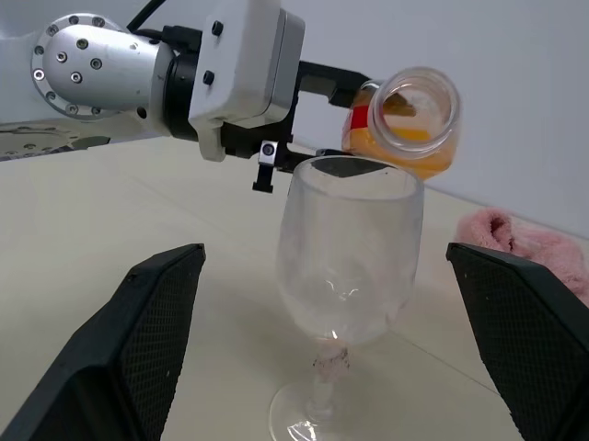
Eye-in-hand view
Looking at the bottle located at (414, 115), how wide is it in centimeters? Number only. 5.5
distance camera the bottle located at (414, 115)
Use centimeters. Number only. 18.1
